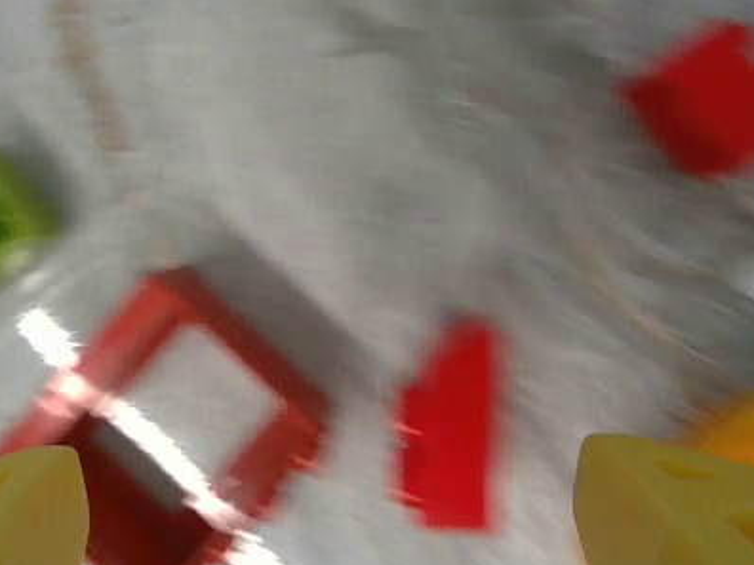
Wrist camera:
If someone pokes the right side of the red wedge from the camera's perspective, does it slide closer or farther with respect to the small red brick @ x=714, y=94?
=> Farther
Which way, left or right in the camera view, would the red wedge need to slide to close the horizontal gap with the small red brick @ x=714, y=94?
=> Right
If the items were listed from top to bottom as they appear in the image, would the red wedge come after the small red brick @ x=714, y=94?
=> Yes
